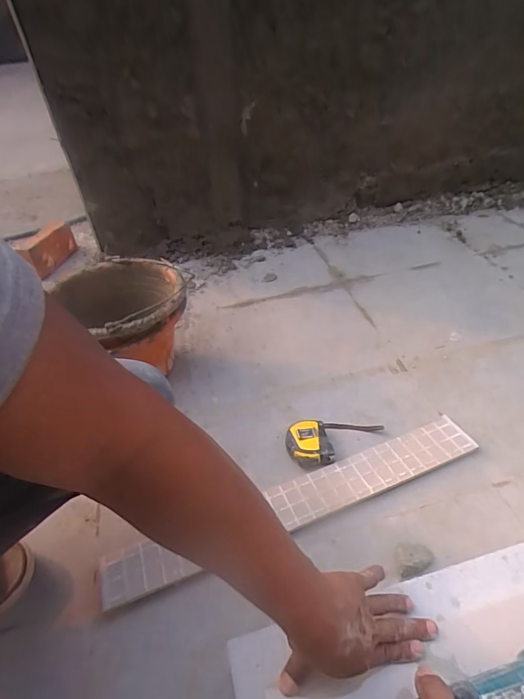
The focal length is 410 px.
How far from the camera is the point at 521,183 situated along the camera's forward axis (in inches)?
54.93

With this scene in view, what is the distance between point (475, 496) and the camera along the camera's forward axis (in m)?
0.62

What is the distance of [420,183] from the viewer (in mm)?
1290

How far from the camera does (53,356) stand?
0.20m

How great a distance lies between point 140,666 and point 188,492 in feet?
1.32

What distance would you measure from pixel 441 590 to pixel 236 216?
0.99 metres

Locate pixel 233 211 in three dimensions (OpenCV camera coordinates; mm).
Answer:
(-81, -386, 1147)

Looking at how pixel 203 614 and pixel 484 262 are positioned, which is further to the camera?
pixel 484 262

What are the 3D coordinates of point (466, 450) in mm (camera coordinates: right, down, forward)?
(327, 161, 662)

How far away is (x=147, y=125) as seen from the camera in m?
0.91

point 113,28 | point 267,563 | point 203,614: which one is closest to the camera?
point 267,563

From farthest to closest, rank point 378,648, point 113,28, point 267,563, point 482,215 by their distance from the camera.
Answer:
point 482,215 → point 113,28 → point 378,648 → point 267,563

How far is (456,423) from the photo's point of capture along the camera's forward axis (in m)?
0.71

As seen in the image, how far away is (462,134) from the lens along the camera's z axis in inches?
48.13

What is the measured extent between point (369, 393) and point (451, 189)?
3.041ft

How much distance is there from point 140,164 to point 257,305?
0.44m

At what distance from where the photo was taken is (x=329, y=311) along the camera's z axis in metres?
0.97

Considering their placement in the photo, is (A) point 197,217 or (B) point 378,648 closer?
(B) point 378,648

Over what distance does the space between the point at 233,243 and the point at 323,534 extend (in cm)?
85.0

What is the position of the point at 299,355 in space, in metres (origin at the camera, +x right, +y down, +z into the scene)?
(0.079, 0.011, 0.864)

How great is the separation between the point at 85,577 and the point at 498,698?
49.6 cm

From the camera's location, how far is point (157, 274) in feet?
2.65

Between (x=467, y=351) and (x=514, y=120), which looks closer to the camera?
(x=467, y=351)
